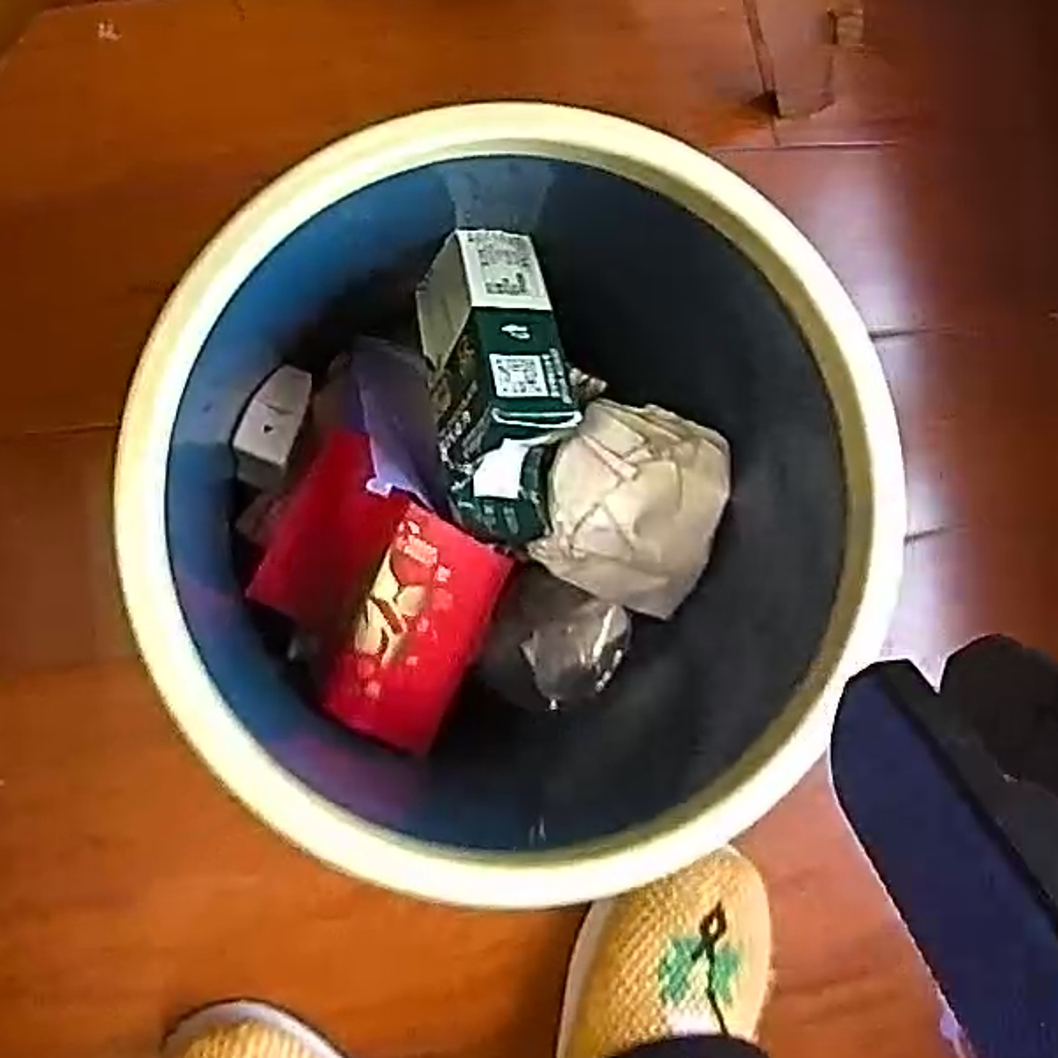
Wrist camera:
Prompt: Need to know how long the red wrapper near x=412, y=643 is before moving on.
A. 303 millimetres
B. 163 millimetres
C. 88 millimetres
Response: C.

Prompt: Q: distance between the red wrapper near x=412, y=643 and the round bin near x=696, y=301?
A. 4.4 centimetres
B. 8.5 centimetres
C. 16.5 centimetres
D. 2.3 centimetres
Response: C.

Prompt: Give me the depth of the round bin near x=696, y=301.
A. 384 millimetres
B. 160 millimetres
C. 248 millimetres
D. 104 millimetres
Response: A.

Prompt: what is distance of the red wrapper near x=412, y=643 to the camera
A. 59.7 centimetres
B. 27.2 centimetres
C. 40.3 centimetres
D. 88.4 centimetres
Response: C.

